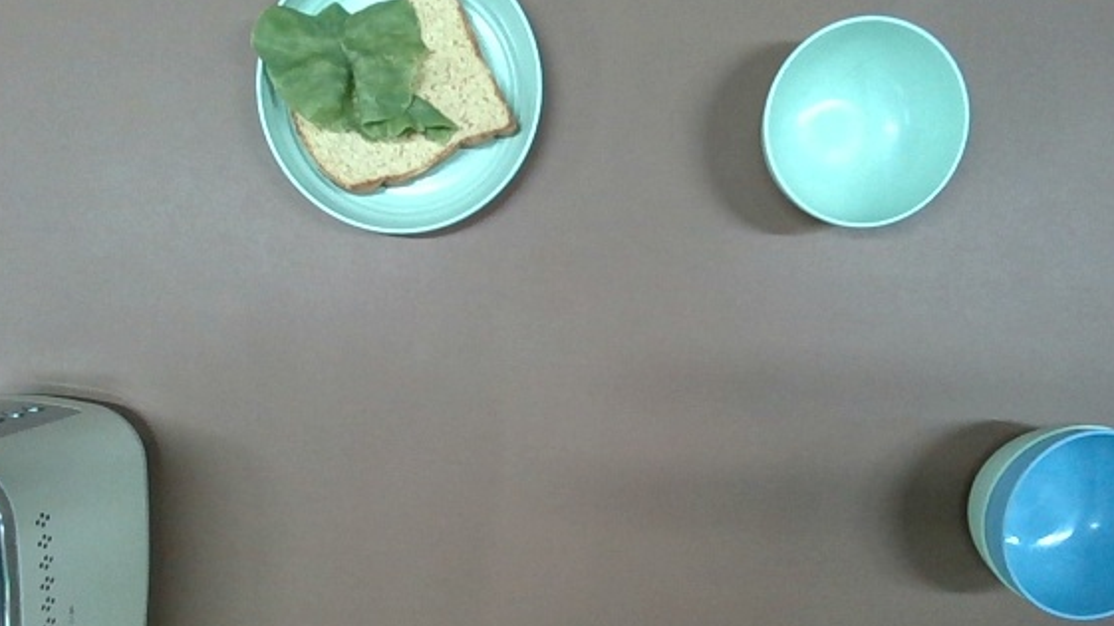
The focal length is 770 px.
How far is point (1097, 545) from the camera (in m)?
0.57
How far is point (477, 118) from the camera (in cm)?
53.6
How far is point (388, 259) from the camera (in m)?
0.57
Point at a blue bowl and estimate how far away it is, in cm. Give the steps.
Position in the image: (1083, 521)
Edges: (1057, 428), (1057, 617)
Size in pixels = 617 - 428 = 189 px
Actual size ≈ 13.8 cm
Depth = focal length · actual size / size in pixels = 770 · 13.8 / 189 = 56.2 cm
